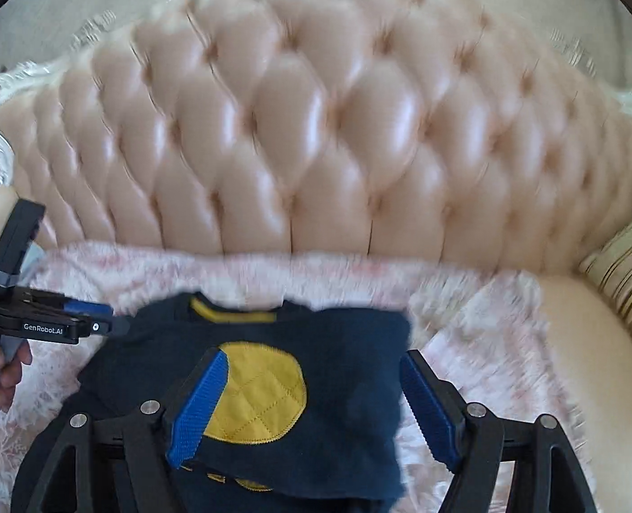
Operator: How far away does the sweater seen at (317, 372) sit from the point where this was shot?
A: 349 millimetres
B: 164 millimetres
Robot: B
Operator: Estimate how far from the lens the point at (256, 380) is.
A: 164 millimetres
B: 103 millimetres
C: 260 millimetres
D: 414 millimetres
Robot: A
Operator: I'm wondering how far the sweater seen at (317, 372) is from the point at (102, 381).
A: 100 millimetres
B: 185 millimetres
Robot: B
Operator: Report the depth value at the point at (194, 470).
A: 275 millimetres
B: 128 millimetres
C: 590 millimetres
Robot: B
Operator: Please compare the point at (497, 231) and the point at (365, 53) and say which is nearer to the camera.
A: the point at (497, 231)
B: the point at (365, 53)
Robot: B
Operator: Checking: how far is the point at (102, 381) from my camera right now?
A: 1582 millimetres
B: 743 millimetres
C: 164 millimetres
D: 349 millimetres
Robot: C
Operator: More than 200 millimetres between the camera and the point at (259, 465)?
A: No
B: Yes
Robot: A
